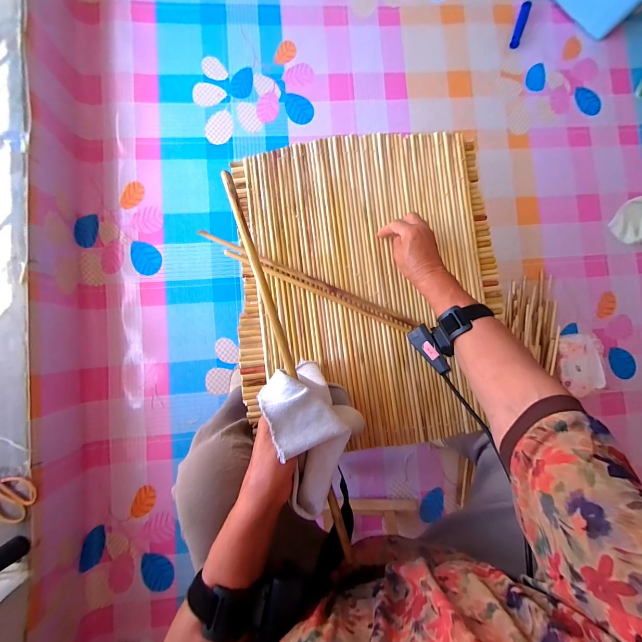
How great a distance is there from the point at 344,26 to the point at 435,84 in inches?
11.05

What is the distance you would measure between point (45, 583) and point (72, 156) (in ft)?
2.886

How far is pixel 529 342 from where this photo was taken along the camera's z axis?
2.414 ft

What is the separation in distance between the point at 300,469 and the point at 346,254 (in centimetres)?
32.5

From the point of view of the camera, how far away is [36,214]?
59.2 centimetres

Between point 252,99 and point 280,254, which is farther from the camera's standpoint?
point 252,99

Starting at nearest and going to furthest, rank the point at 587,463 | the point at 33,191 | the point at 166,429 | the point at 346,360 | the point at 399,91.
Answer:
the point at 587,463
the point at 346,360
the point at 33,191
the point at 166,429
the point at 399,91

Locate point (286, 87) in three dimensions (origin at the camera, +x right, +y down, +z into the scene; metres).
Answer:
(-0.087, -0.595, 0.767)

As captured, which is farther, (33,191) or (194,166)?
(194,166)

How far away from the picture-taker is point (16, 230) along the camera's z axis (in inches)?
22.16

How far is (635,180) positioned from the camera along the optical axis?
0.793m

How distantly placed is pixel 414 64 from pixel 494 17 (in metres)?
0.235

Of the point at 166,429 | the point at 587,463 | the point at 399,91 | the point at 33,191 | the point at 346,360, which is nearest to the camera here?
the point at 587,463

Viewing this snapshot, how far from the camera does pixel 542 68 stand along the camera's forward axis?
80.1cm

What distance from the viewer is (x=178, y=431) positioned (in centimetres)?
71.1

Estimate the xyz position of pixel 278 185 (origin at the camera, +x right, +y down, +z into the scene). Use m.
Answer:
(-0.070, -0.220, 0.489)

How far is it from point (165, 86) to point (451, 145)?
0.704 metres

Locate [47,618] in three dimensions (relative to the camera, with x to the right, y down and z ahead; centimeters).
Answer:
(-51.7, 56.3, 56.8)

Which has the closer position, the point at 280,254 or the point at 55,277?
the point at 280,254

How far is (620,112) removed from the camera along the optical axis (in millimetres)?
810

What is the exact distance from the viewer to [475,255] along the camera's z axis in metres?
0.509

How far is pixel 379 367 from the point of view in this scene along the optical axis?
48.5 centimetres

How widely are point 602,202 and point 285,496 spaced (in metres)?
1.040
